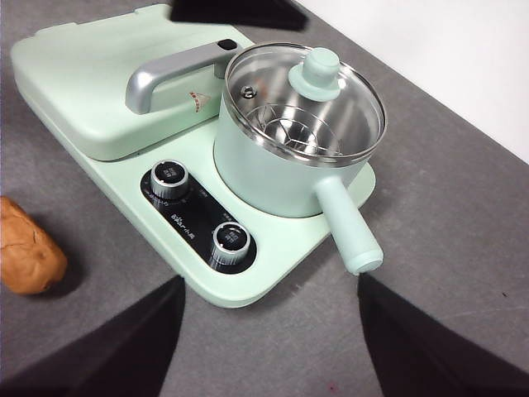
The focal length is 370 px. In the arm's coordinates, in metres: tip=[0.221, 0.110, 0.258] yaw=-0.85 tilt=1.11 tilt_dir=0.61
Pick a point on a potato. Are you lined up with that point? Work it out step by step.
Potato: pixel (26, 246)
Spot straight below the gripper: below the image
Gap right in the image ≈ -0.161 m
Gap up in the image ≈ 0.111 m
Image right, in the arm's axes = (cos(yaw), sin(yaw)) = (cos(-0.85), sin(-0.85)) = (0.660, -0.751)
Image up, in the arm's axes = (-sin(yaw), cos(yaw)) = (0.751, 0.660)
Move = gap right × image right + gap up × image up = -0.161 × (0.660, -0.751) + 0.111 × (0.751, 0.660) = (-0.023, 0.194) m
New position = tip + move = (0.221, 0.110) + (-0.023, 0.194) = (0.198, 0.304) m
Length of the move = √((-0.023)² + 0.194²) = 0.195 m
Lined up (within 0.02 m)? 0.195 ≥ 0.02, so no
